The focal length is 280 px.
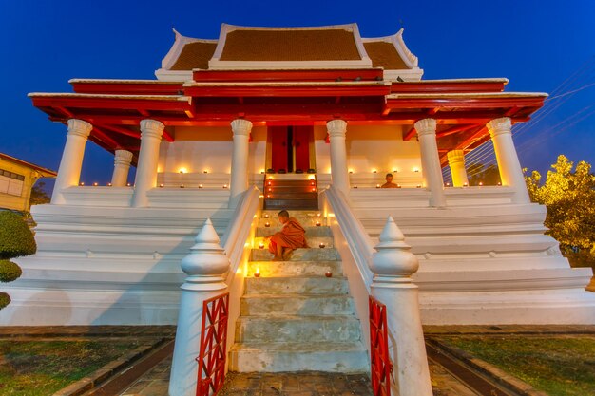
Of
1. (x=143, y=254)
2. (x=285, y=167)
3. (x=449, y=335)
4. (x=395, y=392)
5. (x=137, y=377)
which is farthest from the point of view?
(x=285, y=167)

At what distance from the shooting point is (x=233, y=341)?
9.19ft

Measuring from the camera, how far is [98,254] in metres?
4.94

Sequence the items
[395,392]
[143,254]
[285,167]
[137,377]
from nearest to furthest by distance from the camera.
[395,392] → [137,377] → [143,254] → [285,167]

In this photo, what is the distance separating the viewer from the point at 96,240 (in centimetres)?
496

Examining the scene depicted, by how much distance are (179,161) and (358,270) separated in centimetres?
692

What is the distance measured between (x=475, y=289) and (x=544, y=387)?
2.38 meters

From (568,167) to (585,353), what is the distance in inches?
528

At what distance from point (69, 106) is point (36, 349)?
4.74m

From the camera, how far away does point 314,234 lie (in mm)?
4863

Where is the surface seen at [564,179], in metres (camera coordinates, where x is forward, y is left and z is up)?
(12.10, -11.63, 0.79)

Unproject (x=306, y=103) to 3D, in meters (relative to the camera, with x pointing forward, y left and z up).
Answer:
(6.30, -0.20, 2.14)

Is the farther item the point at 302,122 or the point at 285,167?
the point at 285,167

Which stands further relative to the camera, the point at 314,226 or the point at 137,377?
the point at 314,226

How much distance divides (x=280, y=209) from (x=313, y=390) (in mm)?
4383

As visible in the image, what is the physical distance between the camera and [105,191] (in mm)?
5691

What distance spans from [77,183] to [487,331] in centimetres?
791

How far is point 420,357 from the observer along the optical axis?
2.04m

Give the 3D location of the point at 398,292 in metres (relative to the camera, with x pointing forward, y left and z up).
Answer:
(2.13, -0.78, -0.73)

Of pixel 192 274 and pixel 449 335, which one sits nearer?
pixel 192 274

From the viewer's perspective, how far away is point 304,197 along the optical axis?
7.18 meters

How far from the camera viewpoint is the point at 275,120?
624 centimetres

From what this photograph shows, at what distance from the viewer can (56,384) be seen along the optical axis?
2.42 m
